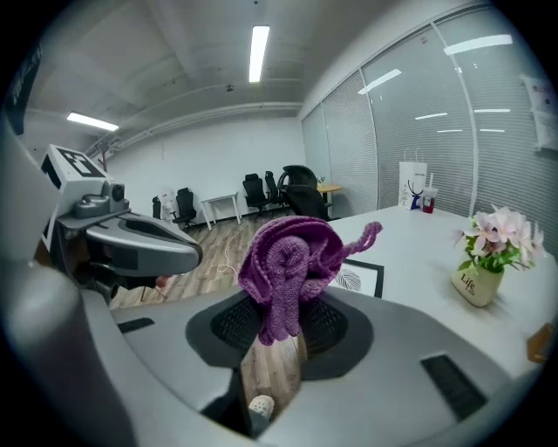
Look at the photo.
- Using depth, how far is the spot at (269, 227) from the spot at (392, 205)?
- approx. 1.81 meters
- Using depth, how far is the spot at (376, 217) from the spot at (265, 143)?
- approx. 3.49 meters
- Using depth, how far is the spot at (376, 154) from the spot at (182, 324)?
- approx. 1.99 meters
